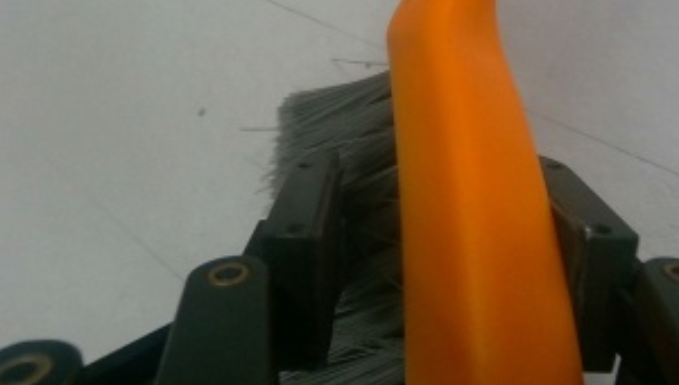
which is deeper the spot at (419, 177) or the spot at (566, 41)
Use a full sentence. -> Given the spot at (419, 177) and the spot at (566, 41), the farther one from the lens is the spot at (566, 41).
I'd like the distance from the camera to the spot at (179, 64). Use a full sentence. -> The spot at (179, 64) appears at a camera distance of 18.0 centimeters.
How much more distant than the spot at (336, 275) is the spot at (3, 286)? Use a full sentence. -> The camera's distance to the spot at (3, 286) is greater than its distance to the spot at (336, 275) by 8.2 centimeters.
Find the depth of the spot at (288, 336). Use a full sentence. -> Seen from the camera, the spot at (288, 336) lies at a depth of 7.7 centimeters.
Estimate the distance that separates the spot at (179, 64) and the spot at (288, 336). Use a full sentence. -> distance from the spot at (179, 64) to the spot at (288, 336) is roughly 13.3 centimeters
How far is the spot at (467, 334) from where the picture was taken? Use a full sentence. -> The image puts the spot at (467, 334) at a depth of 7.0 centimeters.
